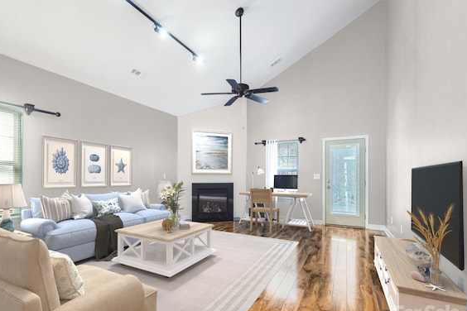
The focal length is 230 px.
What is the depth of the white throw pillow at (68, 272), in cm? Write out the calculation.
Opposite edges: (55, 251), (68, 300)
Real size ~ 26.8 cm
Size in pixels = sqrt((68 - 55)**2 + (300 - 251)**2) = 51 px
Depth = focal length * real size / size in pixels = 230 * 26.8 / 51 = 120.9 cm
